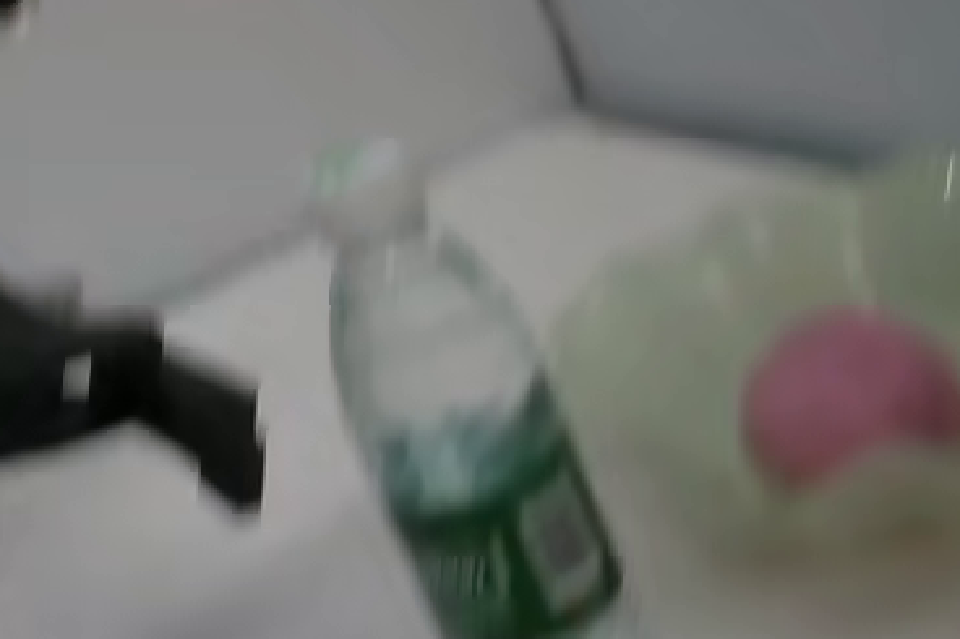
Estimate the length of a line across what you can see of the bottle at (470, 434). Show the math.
Actual size ≈ 5.4 cm
Edge pixels: (372, 472), (555, 402)
Size in pixels = √((555 − 372)² + (472 − 402)²) = 196 px
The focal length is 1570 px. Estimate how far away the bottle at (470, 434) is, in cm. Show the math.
Depth = focal length × actual size / size in pixels = 1570 × 5.4 / 196 = 43.3 cm
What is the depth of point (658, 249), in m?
0.600
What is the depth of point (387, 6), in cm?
92.6
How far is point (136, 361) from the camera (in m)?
0.449
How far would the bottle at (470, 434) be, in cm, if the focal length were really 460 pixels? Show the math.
Depth = focal length × actual size / size in pixels = 460 × 5.4 / 196 = 12.7 cm
